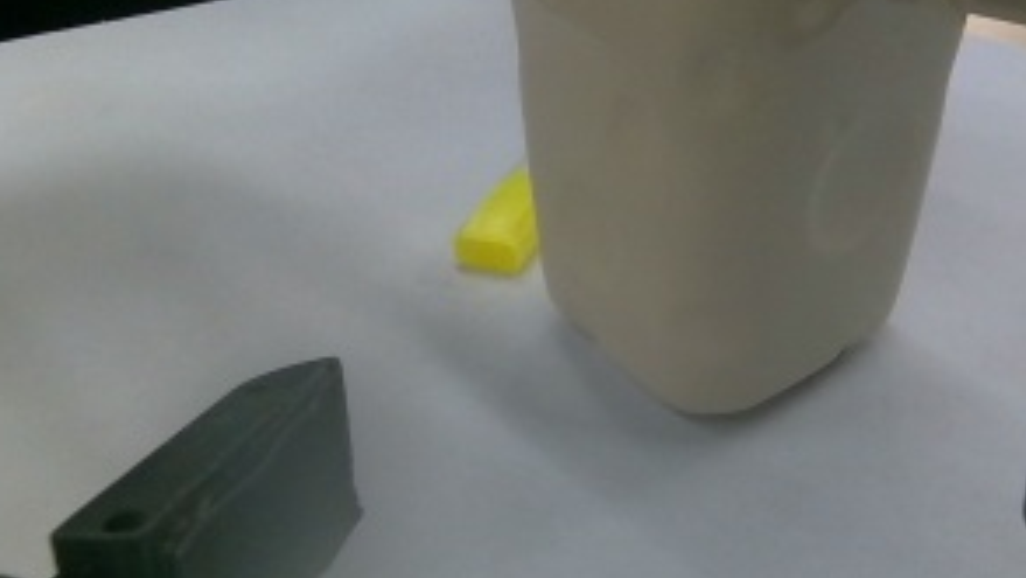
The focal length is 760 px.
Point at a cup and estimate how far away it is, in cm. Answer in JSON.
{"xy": [737, 145], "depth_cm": 13.8}
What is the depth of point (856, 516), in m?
0.17
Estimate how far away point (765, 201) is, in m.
0.15
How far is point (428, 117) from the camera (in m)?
0.35
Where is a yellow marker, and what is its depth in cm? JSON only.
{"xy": [502, 225], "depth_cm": 24.5}
